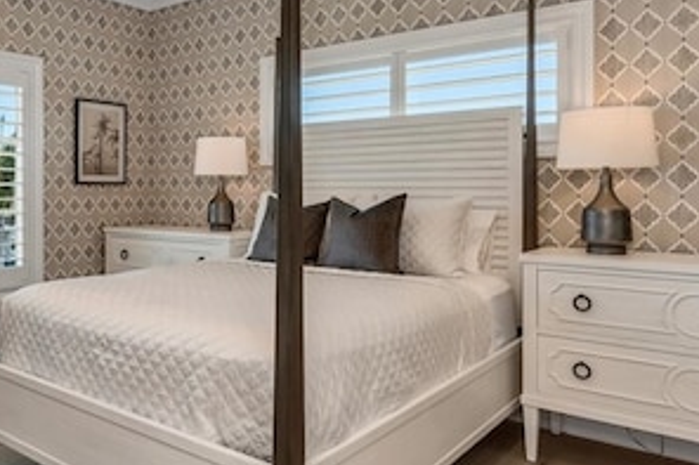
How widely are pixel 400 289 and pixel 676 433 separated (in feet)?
3.76

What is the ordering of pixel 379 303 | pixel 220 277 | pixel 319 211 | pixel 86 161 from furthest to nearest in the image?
pixel 86 161 → pixel 319 211 → pixel 220 277 → pixel 379 303

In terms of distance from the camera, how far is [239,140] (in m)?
4.27

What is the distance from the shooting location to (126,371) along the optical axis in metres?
2.02

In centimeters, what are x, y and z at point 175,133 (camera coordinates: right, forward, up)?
(-136, 485, 77)

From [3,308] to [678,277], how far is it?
264cm

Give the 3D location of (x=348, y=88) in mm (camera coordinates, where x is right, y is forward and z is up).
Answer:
(-48, 4156, 904)

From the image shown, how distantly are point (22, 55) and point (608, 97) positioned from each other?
3.40 metres

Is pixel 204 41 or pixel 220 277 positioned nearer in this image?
pixel 220 277

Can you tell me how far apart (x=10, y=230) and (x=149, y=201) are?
50.0 inches

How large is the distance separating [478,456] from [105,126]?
10.8ft

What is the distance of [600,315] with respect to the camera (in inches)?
118

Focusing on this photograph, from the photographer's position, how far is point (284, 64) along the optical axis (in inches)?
63.5

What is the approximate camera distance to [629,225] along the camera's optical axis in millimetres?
3206

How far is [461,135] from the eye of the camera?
3674 mm

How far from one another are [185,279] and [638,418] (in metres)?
1.91

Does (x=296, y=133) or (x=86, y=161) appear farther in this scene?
(x=86, y=161)

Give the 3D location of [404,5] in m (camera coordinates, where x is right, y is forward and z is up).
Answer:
(0.28, 3.94, 1.32)

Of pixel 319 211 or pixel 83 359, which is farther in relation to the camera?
pixel 319 211

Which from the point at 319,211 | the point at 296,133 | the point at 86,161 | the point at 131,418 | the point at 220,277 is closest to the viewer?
the point at 296,133

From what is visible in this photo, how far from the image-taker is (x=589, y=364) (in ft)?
9.98

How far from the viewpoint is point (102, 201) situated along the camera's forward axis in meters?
4.62

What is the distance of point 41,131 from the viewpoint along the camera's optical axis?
13.3 ft
